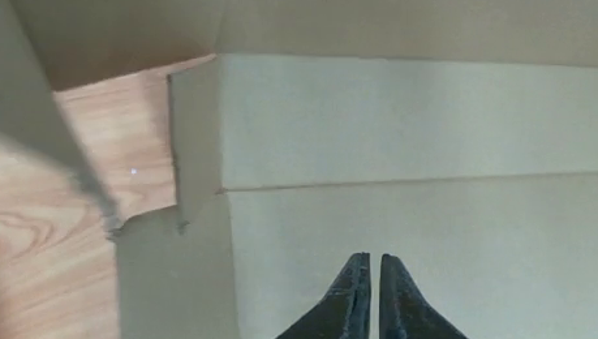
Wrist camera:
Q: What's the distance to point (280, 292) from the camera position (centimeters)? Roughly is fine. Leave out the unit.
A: 27
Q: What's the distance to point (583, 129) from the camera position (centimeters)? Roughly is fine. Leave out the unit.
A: 30
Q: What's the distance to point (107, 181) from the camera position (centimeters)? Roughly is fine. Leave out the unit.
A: 30
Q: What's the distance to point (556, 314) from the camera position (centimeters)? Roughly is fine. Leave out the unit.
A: 29
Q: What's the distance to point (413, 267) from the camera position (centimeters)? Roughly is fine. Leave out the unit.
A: 28
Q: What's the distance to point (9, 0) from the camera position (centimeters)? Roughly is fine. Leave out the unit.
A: 17
